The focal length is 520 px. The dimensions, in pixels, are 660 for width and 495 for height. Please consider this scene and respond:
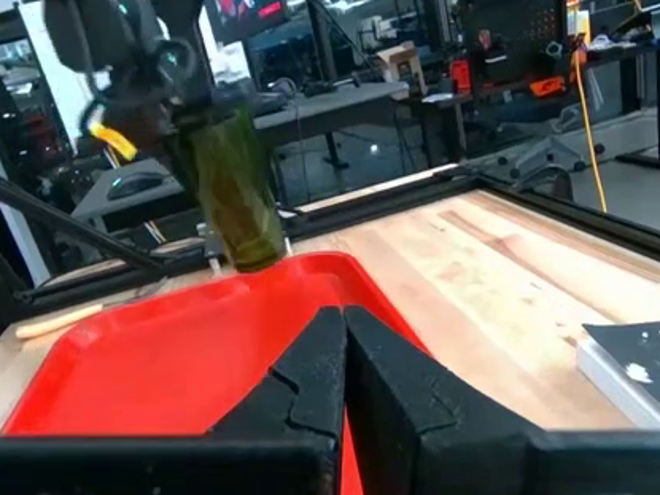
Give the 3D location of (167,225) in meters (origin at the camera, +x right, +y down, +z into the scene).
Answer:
(-0.342, -0.047, 1.066)

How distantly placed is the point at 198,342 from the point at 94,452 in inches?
20.66

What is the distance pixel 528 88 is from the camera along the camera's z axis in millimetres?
2475

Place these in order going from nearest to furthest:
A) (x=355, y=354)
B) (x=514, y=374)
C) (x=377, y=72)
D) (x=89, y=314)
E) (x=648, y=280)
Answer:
(x=355, y=354) → (x=514, y=374) → (x=648, y=280) → (x=89, y=314) → (x=377, y=72)

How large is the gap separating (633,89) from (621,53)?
5.358ft

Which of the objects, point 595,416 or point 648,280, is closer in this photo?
point 595,416

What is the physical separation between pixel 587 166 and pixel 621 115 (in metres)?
0.811

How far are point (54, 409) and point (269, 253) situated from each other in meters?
0.252

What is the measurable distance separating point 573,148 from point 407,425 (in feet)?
12.796

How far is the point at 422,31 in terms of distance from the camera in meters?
3.646

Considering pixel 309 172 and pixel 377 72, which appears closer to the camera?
pixel 377 72

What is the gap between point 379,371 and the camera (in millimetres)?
76

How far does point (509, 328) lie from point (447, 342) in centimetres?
5.4

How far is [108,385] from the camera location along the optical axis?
49.0 cm

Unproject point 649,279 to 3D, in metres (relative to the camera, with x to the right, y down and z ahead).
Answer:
(0.280, 0.028, 0.470)

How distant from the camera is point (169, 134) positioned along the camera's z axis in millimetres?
470

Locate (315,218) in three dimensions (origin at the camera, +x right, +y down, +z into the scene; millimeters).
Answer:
(-24, -45, 814)

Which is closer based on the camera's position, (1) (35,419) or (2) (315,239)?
(1) (35,419)

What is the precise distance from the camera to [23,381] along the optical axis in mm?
547

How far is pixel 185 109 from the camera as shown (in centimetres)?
47.4

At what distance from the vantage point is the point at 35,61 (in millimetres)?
2649

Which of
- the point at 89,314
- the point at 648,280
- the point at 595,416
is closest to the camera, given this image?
the point at 595,416

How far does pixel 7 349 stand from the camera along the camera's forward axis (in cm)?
63.6
